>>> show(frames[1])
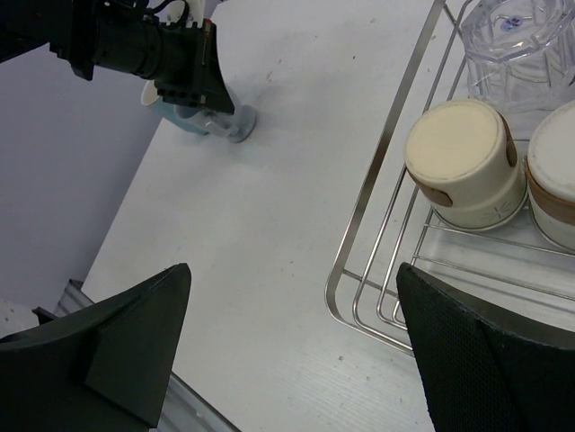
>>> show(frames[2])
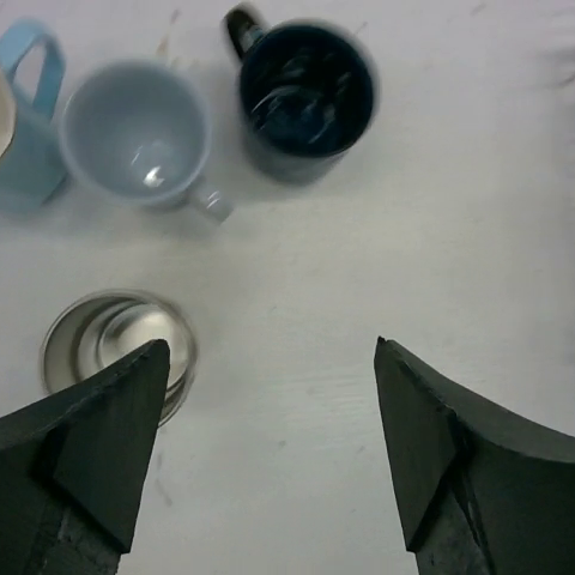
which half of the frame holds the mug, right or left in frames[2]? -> Left
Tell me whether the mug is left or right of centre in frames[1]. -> Right
